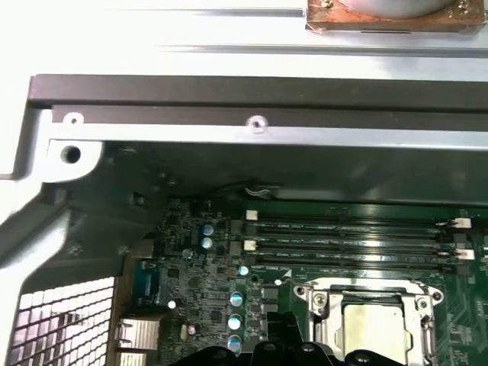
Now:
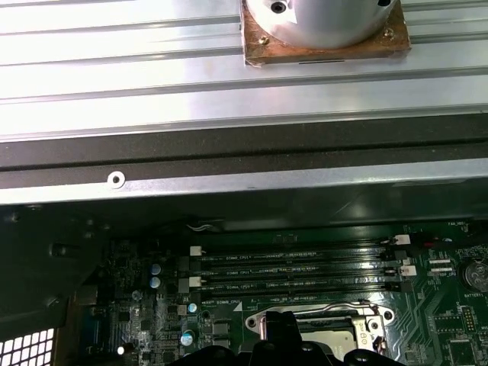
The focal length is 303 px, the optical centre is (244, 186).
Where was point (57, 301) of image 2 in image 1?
[127, 251]
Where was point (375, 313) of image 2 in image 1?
[425, 293]
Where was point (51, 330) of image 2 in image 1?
[112, 278]
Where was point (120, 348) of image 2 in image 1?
[172, 303]
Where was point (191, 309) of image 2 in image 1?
[242, 272]
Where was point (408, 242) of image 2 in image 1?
[469, 225]
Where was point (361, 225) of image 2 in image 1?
[416, 205]
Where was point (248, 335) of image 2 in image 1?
[296, 302]
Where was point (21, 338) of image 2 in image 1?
[91, 283]
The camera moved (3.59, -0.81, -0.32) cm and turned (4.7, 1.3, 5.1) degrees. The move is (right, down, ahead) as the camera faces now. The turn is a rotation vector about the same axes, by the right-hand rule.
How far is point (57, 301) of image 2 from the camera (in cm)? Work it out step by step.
In image 1: (127, 251)
Lens distortion: small
Corrected for the turn = (127, 251) rotated by (-4.7, -1.3, -5.1) degrees = (124, 289)
Shift in x = 124 - 57 = 67 px
Pixels from centre = 124 - 244 = -120 px
Depth = (focal length * move right - pixels from centre * move ahead) / shift = (303 * 3.59 - (-120) * (-0.32)) / 67 = (1087.77 - 38.4) / 67 = 1049.37 / 67 = 15.7 cm
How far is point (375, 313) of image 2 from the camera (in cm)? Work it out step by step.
In image 1: (425, 293)
Lens distortion: small
Corrected for the turn = (425, 293) rotated by (-4.7, -1.3, -5.1) degrees = (431, 303)
Shift in x = 431 - 375 = 56 px
Pixels from centre = 431 - 244 = 187 px
Depth = (focal length * move right - pixels from centre * move ahead) / shift = (303 * 3.59 - 187 * (-0.32)) / 56 = (1087.77 - (-59.84)) / 56 = 1147.61 / 56 = 20.5 cm
